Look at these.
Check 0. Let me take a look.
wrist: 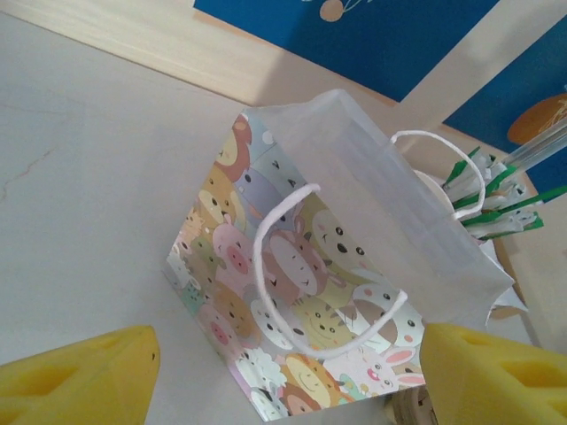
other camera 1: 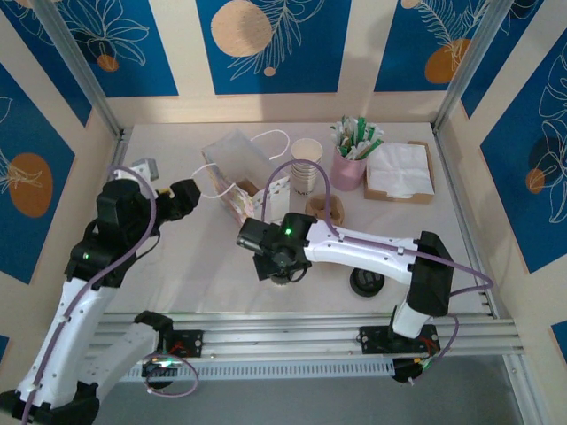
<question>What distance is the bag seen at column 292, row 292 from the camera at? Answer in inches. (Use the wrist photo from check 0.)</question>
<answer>Its depth is about 10.3 in.</answer>
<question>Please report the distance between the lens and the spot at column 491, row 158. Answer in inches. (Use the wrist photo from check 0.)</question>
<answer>Approximately 20.5 in.</answer>
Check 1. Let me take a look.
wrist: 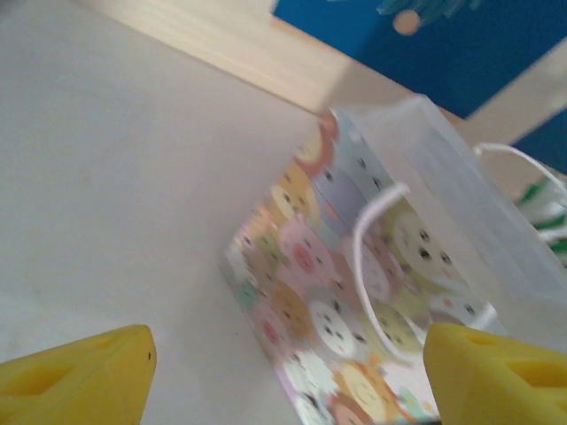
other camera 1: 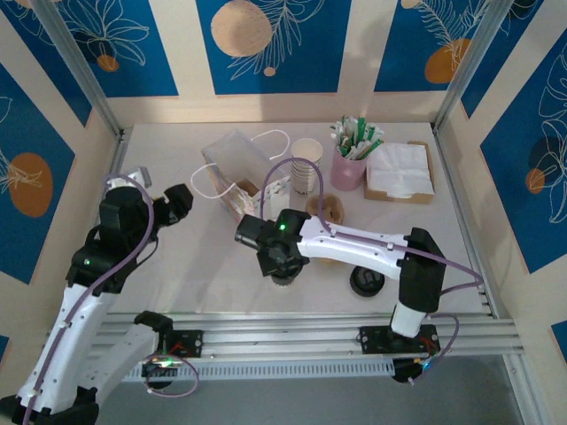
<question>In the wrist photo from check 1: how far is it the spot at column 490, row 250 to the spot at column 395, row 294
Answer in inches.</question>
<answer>I get 3.6 in.</answer>
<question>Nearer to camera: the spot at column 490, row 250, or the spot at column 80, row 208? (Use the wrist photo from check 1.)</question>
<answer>The spot at column 490, row 250 is closest.</answer>
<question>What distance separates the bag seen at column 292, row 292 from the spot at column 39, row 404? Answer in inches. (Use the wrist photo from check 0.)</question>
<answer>Around 8.3 in.</answer>
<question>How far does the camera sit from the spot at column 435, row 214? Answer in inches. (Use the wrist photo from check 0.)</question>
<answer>Roughly 10.6 in.</answer>
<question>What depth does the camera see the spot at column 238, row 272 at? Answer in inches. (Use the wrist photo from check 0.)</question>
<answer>About 11.7 in.</answer>
